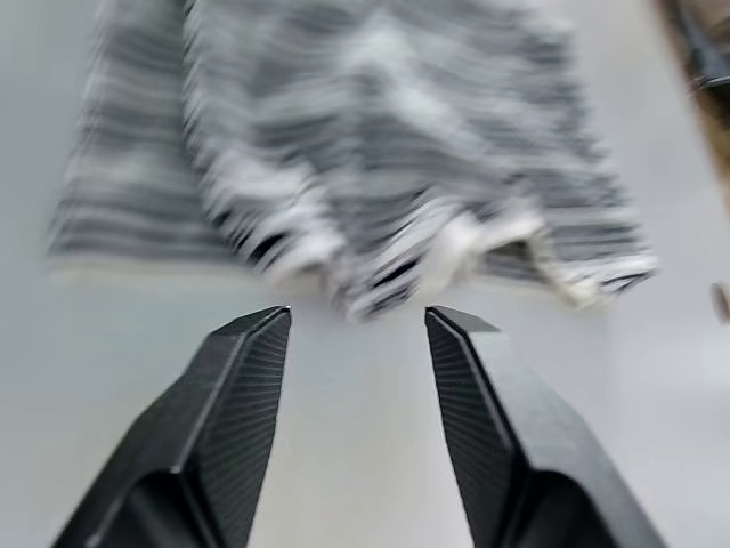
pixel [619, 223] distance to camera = 0.25 meters
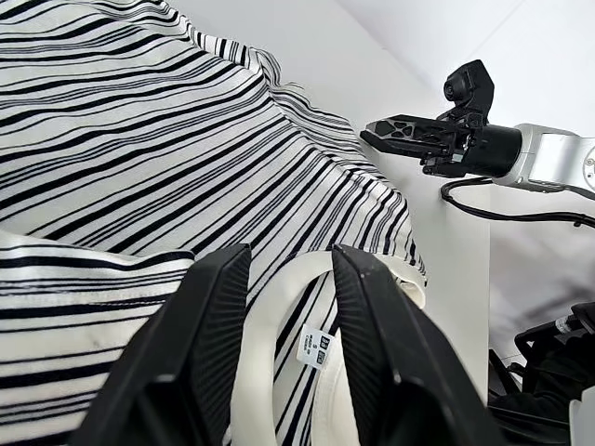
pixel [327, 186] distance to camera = 0.24 meters
